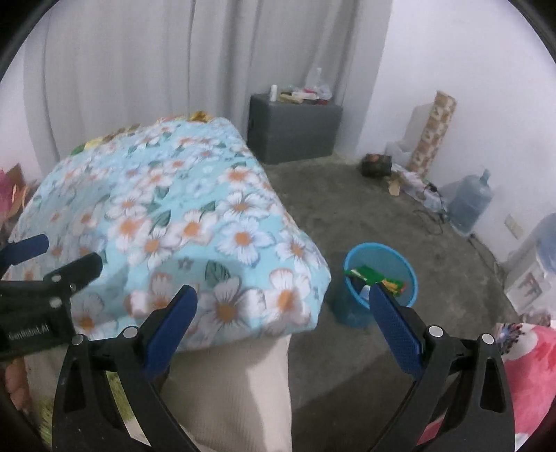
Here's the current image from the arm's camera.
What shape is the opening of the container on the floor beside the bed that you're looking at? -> The opening is round.
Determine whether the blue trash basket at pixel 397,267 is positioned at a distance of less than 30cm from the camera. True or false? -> False
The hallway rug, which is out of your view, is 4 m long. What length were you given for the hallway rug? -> 4 m
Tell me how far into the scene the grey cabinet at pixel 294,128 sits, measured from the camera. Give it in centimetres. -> 125.4cm
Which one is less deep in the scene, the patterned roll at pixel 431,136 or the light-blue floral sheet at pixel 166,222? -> The light-blue floral sheet
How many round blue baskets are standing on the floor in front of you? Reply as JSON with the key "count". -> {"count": 1}
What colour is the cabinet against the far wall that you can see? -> Dark grey
